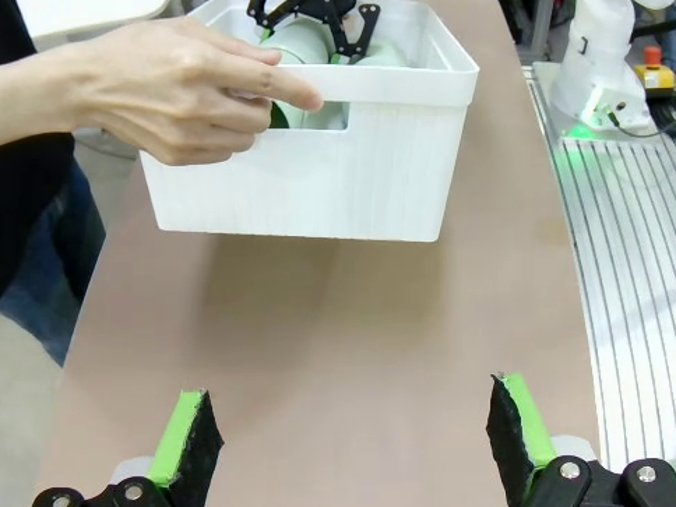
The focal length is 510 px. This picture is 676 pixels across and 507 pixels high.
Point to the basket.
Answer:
(326, 179)

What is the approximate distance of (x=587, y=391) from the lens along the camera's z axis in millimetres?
488

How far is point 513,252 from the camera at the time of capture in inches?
23.28

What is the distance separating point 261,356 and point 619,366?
1.644ft

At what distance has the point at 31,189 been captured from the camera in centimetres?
61.1

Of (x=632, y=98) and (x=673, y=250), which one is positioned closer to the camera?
(x=673, y=250)

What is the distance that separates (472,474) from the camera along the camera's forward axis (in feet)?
1.480

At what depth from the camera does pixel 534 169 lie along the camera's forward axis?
0.663m

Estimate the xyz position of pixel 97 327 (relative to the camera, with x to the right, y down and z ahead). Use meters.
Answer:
(-0.290, 0.091, 0.561)

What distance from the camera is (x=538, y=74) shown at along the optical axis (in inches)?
39.31

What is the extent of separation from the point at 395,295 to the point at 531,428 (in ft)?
1.513

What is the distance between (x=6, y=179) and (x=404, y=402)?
55.8cm

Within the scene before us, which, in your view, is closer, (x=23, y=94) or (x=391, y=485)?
(x=23, y=94)

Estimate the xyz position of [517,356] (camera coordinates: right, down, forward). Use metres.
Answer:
(0.194, 0.111, 0.517)

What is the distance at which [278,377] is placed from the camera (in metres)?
0.520

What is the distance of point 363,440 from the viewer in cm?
47.8

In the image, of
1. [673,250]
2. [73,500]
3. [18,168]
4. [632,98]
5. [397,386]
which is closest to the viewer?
[73,500]

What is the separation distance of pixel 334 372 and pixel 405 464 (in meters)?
0.122
